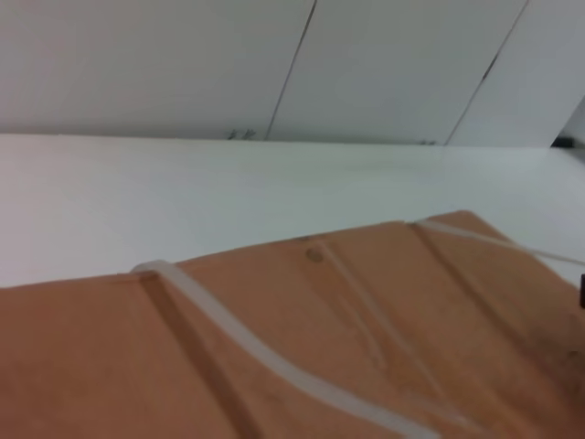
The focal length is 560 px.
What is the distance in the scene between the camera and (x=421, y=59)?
700mm

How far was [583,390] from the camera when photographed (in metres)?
0.43

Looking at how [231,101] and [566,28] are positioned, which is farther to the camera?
[566,28]

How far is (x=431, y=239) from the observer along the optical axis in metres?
0.56

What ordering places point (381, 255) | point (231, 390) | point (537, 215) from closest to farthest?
point (231, 390)
point (381, 255)
point (537, 215)

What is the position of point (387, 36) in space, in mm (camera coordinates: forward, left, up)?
(645, -116, 214)

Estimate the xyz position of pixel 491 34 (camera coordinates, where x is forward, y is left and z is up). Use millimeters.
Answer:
(740, -269, 247)

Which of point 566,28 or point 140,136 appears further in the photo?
point 566,28

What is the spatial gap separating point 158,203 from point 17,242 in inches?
4.70

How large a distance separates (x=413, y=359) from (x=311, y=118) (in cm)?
35.1

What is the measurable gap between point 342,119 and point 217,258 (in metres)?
0.34

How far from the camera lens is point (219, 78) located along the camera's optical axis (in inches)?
22.21

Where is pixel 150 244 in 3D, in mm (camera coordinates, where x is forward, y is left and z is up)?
(416, 101, -17)

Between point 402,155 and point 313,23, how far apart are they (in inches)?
9.41

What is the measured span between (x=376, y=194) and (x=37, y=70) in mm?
353

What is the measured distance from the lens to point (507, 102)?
2.815 ft

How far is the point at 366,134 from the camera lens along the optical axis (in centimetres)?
73.4

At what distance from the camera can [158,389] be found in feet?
1.00

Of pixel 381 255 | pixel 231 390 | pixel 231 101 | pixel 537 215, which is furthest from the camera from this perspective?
pixel 537 215

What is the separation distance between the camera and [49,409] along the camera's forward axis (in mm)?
278

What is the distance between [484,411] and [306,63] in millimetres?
395

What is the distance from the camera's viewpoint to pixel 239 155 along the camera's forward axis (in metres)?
0.59

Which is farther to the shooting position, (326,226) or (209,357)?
(326,226)
